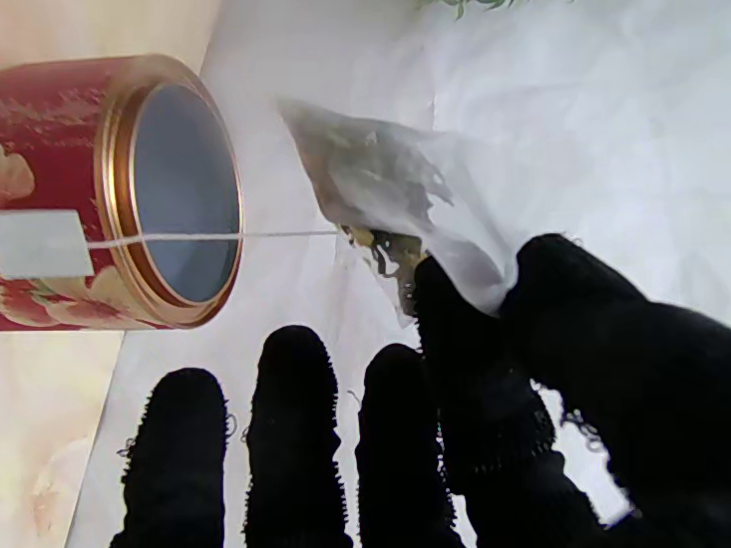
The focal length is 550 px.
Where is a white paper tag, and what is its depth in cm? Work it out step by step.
Position in the image: (33, 243)
Opposite edges: (33, 209), (34, 278)
Apparent size = sqrt((34 - 33)^2 + (278 - 209)^2) = 69 px
True size ≈ 2.2 cm
Distance = focal length * true size / apparent size = 550 * 2.2 / 69 = 17.5 cm
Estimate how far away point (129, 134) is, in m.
0.17
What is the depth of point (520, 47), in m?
0.55
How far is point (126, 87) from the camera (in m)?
0.18
